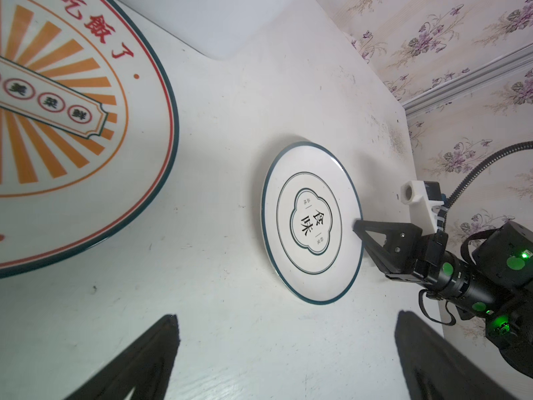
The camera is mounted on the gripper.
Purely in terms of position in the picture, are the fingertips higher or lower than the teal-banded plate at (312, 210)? The fingertips are lower in the picture.
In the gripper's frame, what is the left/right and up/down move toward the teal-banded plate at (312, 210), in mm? The alignment correction needed for the teal-banded plate at (312, 210) in the gripper's frame is 32 millimeters to the right and 52 millimeters down.
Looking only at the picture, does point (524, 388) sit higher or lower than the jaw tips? Point (524, 388) is lower in the picture.
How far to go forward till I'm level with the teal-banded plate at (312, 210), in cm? 18.4 centimeters or so.
